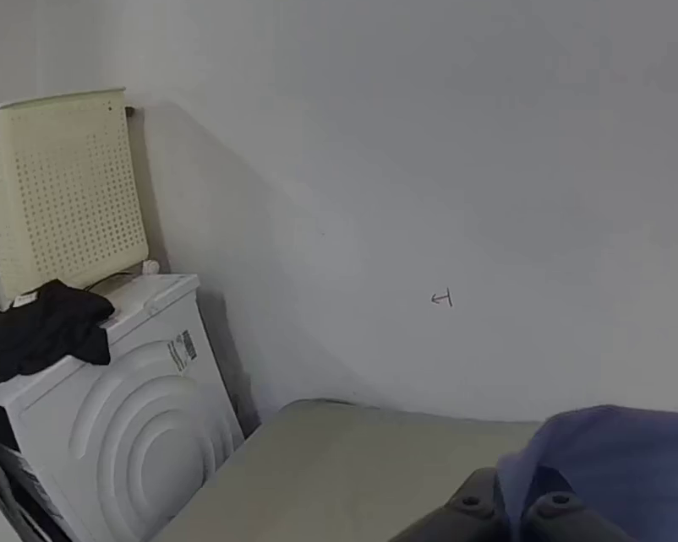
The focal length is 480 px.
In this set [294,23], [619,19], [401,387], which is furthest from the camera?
[401,387]

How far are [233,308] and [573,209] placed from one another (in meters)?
0.906

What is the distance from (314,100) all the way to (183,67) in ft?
1.349

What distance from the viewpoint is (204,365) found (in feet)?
3.885

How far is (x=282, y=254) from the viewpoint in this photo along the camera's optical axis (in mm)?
1162

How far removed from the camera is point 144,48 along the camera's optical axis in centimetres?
119.3

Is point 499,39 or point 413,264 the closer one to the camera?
point 499,39

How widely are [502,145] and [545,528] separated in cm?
84.1

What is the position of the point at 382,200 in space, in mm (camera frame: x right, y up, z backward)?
(86, 144, -985)

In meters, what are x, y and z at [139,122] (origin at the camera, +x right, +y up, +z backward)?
(-0.588, 0.398, -1.282)

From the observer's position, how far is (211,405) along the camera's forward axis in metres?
1.193

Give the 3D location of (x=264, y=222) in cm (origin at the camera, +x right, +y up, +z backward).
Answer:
(-18.2, 11.3, -115.8)

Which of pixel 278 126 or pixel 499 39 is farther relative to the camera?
pixel 278 126

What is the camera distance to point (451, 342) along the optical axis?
101.3 cm

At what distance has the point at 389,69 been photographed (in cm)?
88.7

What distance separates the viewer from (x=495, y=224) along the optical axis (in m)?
0.880

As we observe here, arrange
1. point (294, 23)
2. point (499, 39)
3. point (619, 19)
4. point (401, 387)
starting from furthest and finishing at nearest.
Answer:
point (401, 387), point (294, 23), point (499, 39), point (619, 19)

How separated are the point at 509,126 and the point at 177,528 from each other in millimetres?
983

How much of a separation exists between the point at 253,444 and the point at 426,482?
0.411m

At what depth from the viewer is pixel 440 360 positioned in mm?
1044

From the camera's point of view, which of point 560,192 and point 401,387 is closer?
point 560,192

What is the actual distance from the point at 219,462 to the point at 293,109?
2.845ft

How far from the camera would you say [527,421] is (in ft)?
3.234
